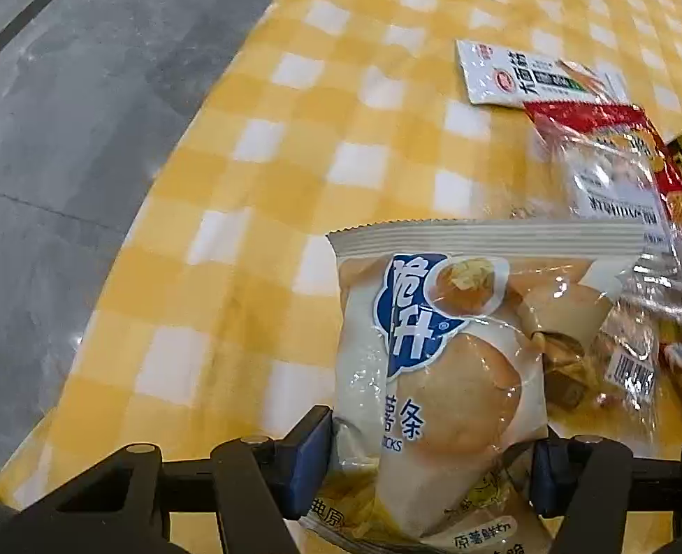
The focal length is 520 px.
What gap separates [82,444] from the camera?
18.4 centimetres

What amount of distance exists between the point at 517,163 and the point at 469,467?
0.714ft

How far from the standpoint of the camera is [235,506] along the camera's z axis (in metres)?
0.077

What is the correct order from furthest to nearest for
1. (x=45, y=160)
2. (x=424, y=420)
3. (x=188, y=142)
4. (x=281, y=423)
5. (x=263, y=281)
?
(x=45, y=160)
(x=188, y=142)
(x=263, y=281)
(x=281, y=423)
(x=424, y=420)

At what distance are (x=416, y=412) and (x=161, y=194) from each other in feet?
0.586

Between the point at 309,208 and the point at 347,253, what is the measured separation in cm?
10.7

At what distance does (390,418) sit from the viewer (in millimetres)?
118

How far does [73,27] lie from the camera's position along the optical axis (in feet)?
2.902

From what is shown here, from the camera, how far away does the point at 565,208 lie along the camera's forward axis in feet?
0.726

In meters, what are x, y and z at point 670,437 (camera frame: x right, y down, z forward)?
(0.158, 0.079, 0.209)

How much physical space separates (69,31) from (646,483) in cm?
115.0

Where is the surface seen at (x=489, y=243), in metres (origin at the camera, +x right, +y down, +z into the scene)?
(0.037, -0.009, 0.127)

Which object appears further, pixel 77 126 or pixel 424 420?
pixel 77 126

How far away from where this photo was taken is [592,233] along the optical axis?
121 mm

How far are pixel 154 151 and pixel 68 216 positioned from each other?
16.7 centimetres

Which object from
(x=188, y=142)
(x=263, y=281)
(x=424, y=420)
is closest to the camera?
(x=424, y=420)

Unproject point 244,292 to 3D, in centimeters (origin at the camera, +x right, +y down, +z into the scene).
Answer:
(-4.2, 0.6, 22.3)

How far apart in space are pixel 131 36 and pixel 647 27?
2.896ft

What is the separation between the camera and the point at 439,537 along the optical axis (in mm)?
108

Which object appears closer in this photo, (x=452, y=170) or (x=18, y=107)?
(x=452, y=170)

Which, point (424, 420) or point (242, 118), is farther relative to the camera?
point (242, 118)

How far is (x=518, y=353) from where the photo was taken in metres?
0.115

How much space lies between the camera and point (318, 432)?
120 millimetres
